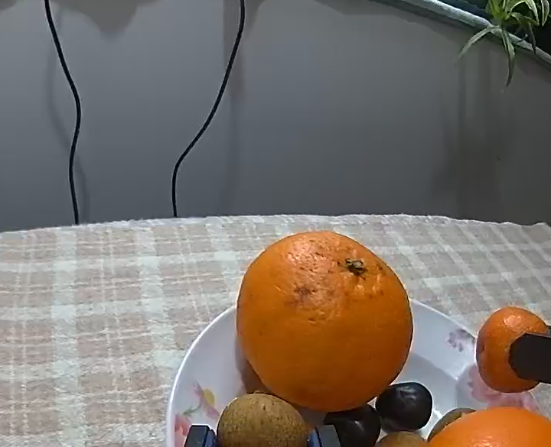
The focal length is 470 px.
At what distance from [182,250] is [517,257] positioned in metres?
0.311

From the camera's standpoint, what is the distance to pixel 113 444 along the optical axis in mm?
167

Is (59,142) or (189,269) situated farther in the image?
(59,142)

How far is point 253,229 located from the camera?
32.6 cm

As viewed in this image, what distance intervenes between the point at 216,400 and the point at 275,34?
382mm

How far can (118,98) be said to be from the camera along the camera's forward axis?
0.427m

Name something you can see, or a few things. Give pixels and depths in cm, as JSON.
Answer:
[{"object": "small brown round fruit", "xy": [263, 439], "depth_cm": 10.6}, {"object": "white flowered plate", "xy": [187, 393], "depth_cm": 16.2}, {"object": "mandarin", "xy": [500, 339], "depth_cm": 17.5}]

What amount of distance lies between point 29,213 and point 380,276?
405 millimetres

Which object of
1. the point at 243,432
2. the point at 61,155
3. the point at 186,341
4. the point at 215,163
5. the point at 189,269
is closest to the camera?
the point at 243,432

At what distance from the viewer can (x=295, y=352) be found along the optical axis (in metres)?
0.160

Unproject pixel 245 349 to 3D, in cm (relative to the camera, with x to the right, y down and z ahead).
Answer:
(-1.2, 4.8, 17.5)

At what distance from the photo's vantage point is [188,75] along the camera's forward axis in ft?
1.453

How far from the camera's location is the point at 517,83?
1.953ft

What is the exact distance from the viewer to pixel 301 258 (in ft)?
0.569

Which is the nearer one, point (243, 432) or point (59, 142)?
point (243, 432)

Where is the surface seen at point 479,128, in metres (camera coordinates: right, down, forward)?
(0.287, -0.145, 0.622)

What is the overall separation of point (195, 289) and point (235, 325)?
0.067m

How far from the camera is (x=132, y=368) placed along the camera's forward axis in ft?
0.663
